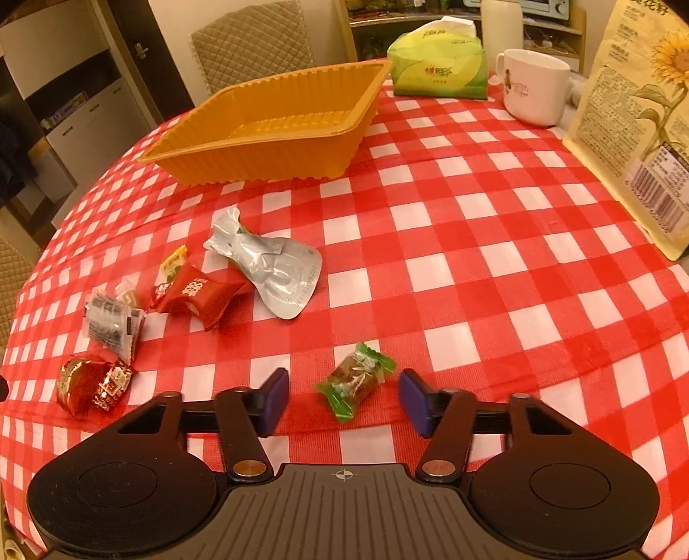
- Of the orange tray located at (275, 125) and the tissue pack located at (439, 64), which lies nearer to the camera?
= tissue pack
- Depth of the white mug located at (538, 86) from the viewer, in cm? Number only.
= 24.9
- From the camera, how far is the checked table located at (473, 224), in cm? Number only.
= 22.5
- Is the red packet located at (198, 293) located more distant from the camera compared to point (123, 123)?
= No
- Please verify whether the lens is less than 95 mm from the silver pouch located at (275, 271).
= No
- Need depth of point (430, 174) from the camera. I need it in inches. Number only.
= 10.4
